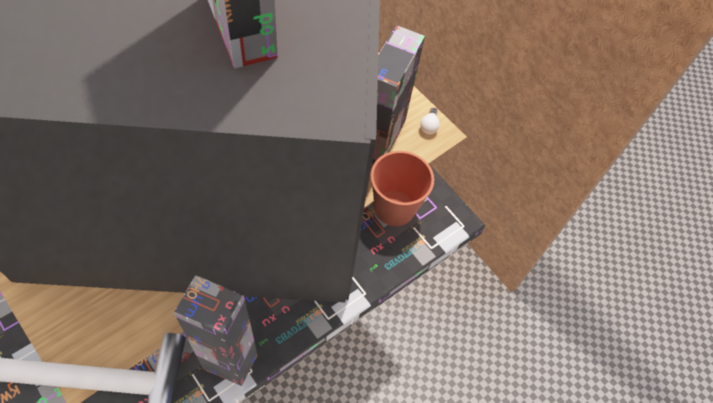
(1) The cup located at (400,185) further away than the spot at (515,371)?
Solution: No
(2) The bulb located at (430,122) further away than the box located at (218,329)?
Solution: Yes
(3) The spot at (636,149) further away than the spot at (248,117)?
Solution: Yes
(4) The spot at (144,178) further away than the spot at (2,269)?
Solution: No
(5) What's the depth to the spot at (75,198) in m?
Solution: Approximately 0.581 metres
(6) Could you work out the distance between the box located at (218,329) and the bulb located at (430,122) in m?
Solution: Approximately 0.464 metres
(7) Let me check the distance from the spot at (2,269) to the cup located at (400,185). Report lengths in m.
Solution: Approximately 0.490 metres
